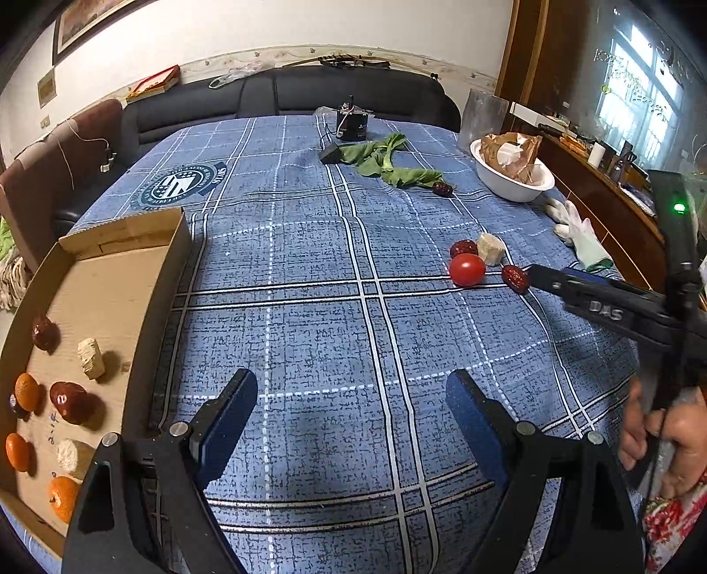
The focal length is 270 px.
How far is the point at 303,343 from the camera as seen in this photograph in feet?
0.581

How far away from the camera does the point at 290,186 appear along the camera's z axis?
0.305m

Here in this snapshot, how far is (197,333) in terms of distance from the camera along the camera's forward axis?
6.75 inches

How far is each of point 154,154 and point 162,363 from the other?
18.82 inches

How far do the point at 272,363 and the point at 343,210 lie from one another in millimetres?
175

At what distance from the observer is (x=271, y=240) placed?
235 mm

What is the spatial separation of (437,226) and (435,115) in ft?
3.731

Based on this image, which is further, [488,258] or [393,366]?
[488,258]

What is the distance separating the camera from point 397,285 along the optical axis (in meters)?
0.218

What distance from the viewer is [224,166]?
0.343 m

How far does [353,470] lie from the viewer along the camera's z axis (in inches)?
5.02

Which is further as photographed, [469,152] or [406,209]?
[469,152]

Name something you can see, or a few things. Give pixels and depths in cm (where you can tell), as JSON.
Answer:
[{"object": "tomato", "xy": [467, 270], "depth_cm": 21.1}, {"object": "cardboard tray", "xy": [146, 305]}]

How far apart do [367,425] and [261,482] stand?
70mm

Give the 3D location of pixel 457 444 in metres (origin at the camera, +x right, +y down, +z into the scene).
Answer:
(0.064, 0.090, 0.139)

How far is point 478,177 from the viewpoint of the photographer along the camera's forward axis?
372mm

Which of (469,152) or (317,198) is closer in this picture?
(317,198)

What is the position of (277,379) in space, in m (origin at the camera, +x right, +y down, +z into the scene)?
(-0.046, 0.051, 0.159)
